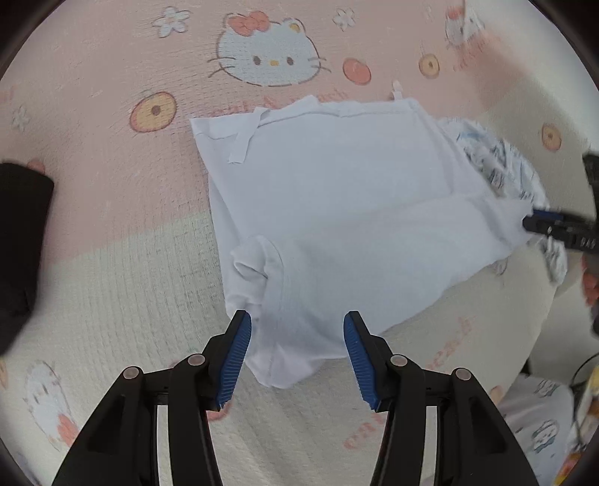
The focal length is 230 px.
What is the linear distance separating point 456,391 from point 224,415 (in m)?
0.212

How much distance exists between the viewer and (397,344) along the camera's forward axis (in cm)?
23.4

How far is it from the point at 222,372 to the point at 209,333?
153mm

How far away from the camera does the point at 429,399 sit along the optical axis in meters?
0.060

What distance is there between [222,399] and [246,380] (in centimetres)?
15.4

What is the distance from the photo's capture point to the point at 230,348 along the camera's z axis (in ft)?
0.284

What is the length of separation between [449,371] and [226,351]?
0.299 metres

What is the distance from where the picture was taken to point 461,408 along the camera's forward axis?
0.047 metres

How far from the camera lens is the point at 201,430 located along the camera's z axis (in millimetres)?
45

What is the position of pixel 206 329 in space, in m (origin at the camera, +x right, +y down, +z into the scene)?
(-0.091, 0.078, 0.210)

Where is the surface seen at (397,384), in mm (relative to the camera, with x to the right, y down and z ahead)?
(35, 47, 66)

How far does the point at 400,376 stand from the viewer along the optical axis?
0.067 metres

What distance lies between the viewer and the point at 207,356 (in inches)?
3.09

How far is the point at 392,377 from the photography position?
0.070 m
